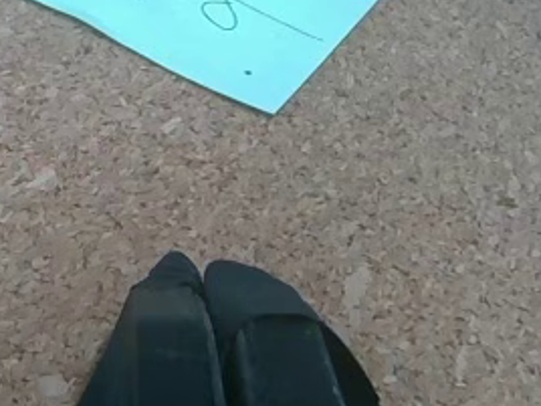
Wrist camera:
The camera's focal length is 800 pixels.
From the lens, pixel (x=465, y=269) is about 125 mm away.
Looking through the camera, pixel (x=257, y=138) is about 136 mm away.
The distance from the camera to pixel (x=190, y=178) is 125 mm.
